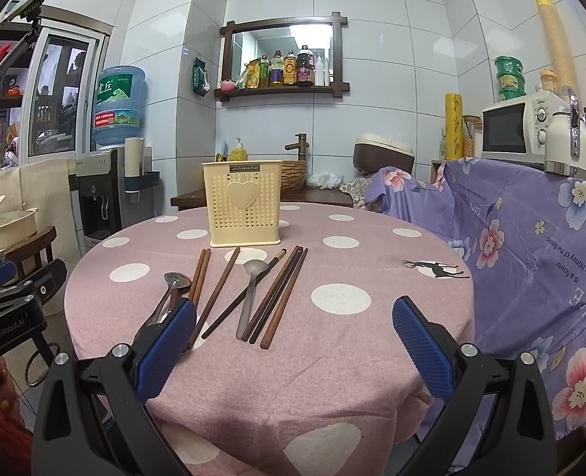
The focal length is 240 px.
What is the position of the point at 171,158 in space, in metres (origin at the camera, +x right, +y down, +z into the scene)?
(-0.576, -0.369, 1.004)

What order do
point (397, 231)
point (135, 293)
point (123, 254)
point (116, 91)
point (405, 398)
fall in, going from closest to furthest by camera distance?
point (405, 398) → point (135, 293) → point (123, 254) → point (397, 231) → point (116, 91)

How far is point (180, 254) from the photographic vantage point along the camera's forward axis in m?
0.398

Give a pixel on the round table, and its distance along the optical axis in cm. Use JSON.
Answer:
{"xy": [333, 370], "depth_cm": 17.5}

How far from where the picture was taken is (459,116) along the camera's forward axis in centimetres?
87.7

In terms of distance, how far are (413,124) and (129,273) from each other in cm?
141.4

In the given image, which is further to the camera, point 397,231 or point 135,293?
point 397,231

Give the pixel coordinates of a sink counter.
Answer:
(317, 195)

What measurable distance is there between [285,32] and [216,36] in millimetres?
429

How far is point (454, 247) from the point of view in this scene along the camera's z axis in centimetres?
81.1

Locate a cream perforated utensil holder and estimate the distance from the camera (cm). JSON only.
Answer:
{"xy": [244, 205], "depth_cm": 42.1}

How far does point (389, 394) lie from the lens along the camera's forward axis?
0.479ft

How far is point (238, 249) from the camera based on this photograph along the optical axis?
1.364 feet

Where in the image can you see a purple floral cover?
(531, 251)

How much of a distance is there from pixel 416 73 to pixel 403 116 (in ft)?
0.991

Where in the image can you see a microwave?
(519, 128)

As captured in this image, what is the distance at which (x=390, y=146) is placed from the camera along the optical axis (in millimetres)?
1002

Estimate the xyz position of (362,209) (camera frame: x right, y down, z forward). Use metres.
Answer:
(0.259, -0.107, 0.879)

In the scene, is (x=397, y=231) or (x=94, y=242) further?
(x=94, y=242)

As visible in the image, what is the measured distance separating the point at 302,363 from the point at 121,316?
20.6 centimetres

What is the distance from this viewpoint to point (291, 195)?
1.000m

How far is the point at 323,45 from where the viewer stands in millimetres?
1069
